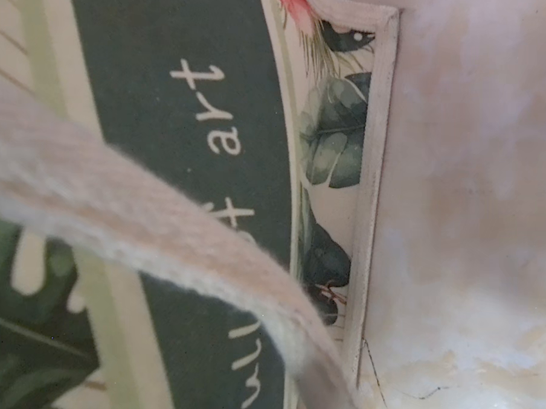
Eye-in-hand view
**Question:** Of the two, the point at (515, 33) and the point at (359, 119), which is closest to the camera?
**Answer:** the point at (515, 33)

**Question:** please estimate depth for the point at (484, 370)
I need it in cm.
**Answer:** 14.7 cm

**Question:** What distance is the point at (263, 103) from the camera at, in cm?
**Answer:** 13.7 cm

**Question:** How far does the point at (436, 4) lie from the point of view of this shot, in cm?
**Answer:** 17.7 cm

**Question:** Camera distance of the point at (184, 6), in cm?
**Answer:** 12.0 cm

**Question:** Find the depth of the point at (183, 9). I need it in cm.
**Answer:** 11.9 cm

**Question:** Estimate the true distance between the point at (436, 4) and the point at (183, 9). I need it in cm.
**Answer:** 11.9 cm

